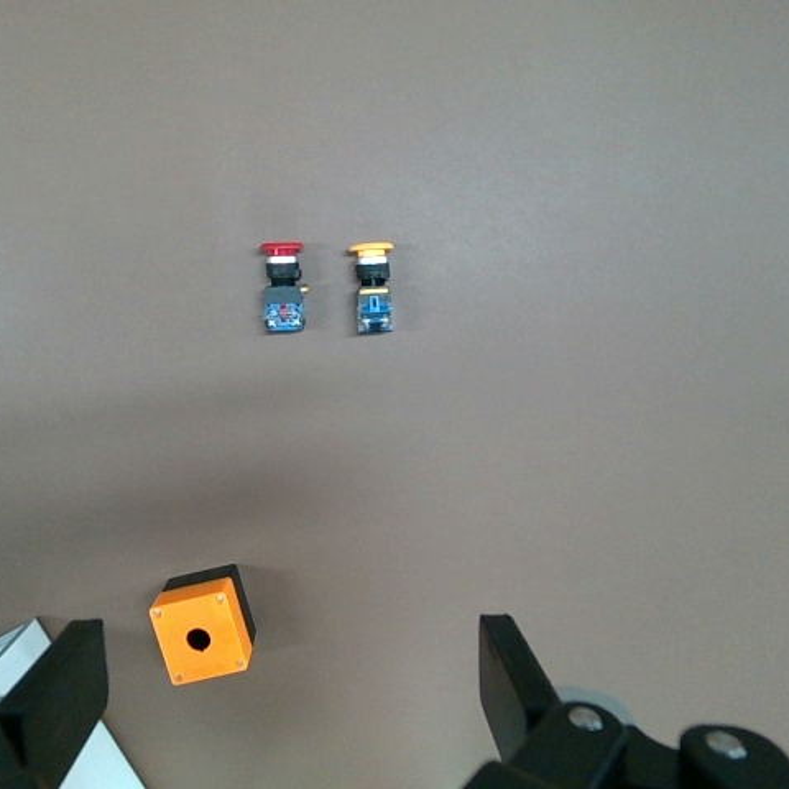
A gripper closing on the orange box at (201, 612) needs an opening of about 0.083 meters.
